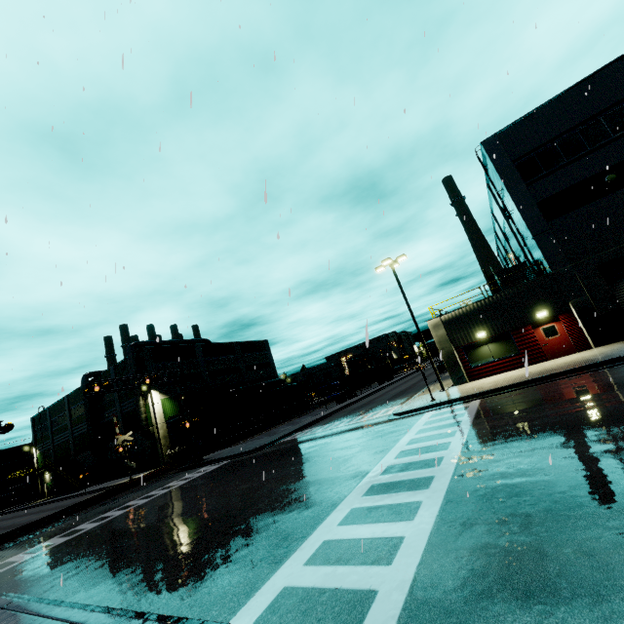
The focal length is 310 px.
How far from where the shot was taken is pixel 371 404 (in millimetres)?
31391

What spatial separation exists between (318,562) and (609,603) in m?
4.36

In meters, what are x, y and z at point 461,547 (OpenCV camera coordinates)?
(2.38, 3.75, 4.97)

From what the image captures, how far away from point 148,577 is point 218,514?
3.55 metres

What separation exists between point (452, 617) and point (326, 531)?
3.83 m

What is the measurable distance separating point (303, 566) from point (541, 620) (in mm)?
3999

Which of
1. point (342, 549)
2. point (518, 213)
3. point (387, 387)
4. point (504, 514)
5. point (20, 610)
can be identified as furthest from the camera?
point (387, 387)

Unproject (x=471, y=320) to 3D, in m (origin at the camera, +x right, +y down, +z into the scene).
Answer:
(11.01, 0.57, 21.55)

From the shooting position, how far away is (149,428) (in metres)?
39.5

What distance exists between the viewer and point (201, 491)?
53.5 ft

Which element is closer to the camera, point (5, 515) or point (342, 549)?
point (342, 549)

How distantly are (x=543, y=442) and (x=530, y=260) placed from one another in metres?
23.3

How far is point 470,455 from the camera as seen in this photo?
8.72m

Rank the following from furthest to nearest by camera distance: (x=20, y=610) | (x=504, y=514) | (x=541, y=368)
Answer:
(x=541, y=368), (x=20, y=610), (x=504, y=514)

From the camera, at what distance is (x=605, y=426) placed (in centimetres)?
765

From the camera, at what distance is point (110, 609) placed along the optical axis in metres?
6.66

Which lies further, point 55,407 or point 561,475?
point 55,407

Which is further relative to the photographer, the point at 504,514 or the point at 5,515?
the point at 5,515

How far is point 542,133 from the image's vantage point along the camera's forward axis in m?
19.8

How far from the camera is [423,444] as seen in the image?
11375 mm

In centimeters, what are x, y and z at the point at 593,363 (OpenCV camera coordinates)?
(1260, 229, 1398)

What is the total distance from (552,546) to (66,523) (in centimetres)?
2817

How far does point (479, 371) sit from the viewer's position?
69.5ft
